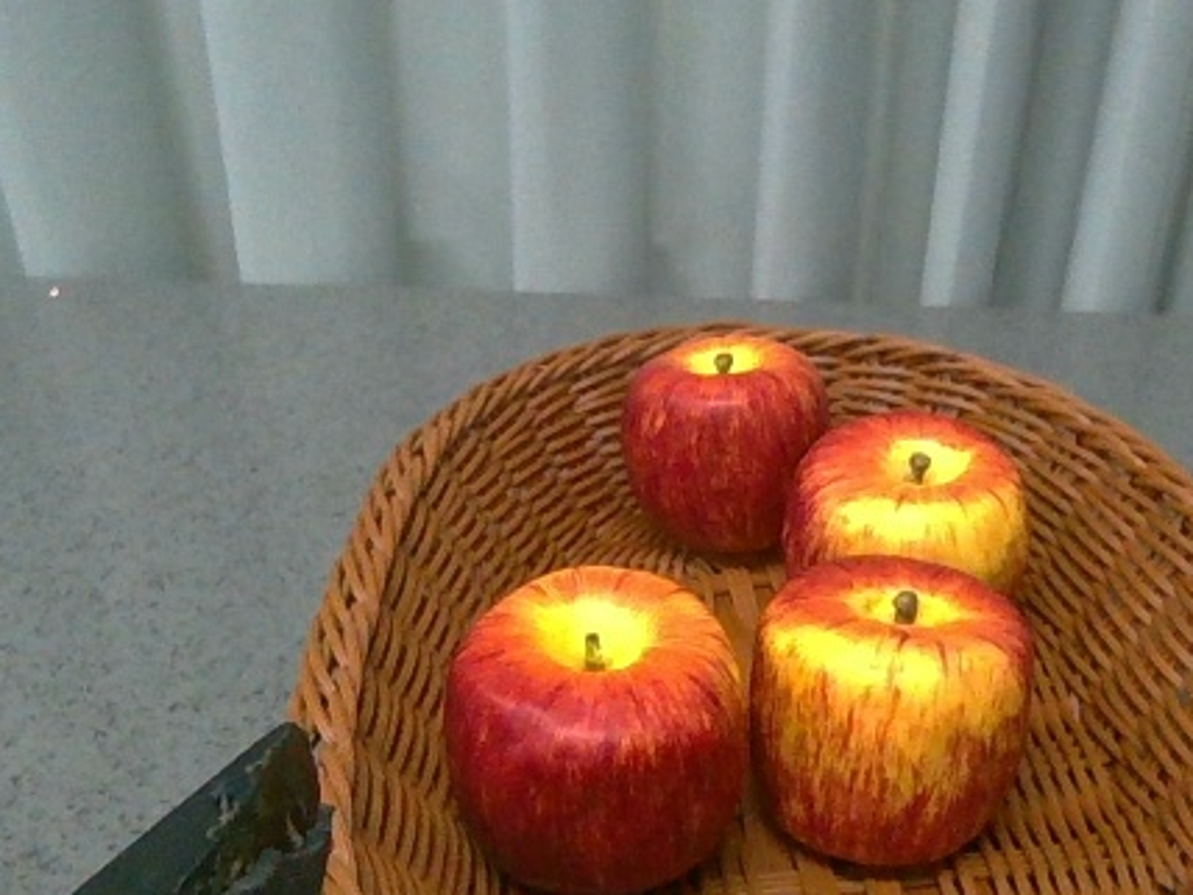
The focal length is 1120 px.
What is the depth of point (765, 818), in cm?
27.5
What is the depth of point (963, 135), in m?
0.607
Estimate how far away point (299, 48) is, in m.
0.600
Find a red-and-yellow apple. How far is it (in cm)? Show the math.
Position in the image: (723, 416)
Endpoints: (673, 536), (756, 335)
Span in pixels = sqrt((756 - 673)**2 + (536 - 335)**2) = 217 px
Physical span ~ 7.3 cm
Depth = focal length * physical span / span in pixels = 1120 * 7.3 / 217 = 37.7 cm
